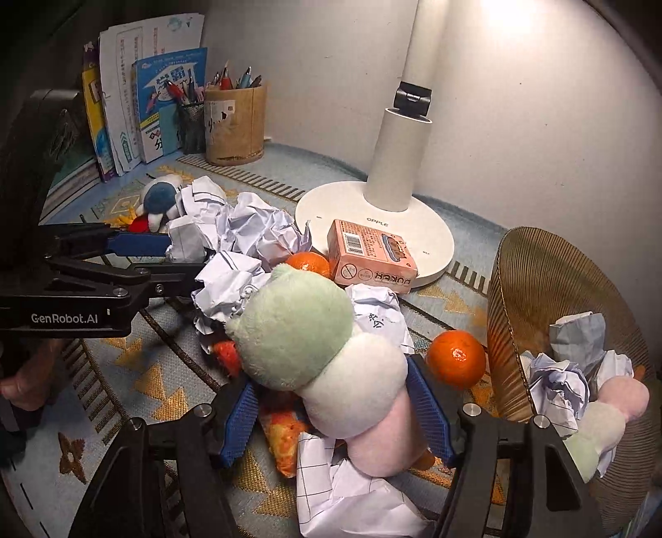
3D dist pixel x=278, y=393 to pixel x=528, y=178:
12.2 in.
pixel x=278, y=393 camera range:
4.4 in.
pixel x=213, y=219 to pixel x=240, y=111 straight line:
8.4 in.
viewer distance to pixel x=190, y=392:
5.0 in.
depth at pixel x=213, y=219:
6.5 in.
